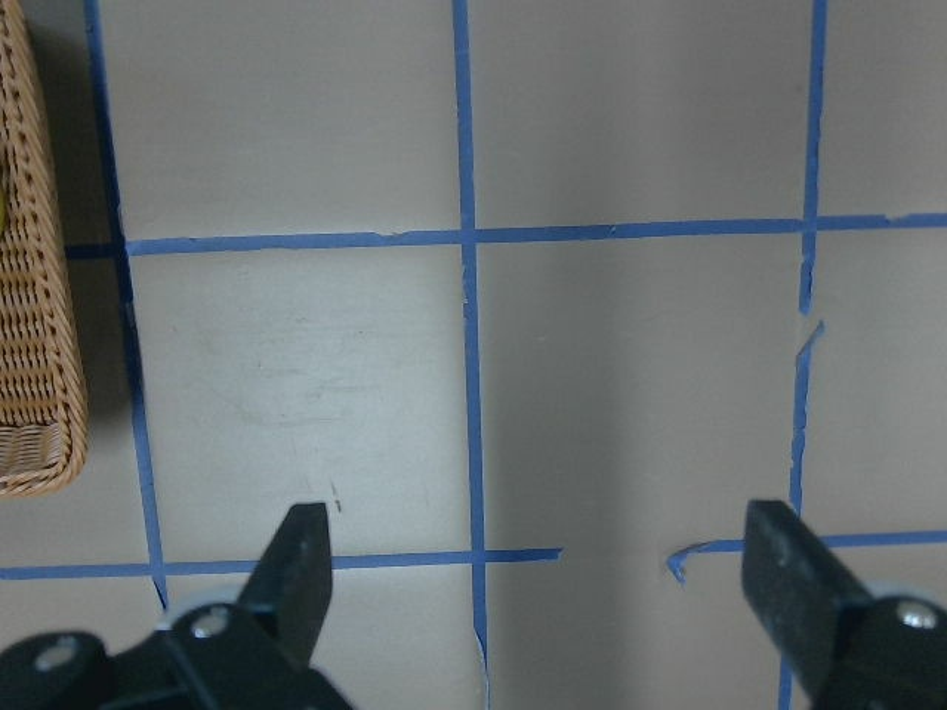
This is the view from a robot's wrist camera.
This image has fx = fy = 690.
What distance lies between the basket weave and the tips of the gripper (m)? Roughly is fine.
0.44

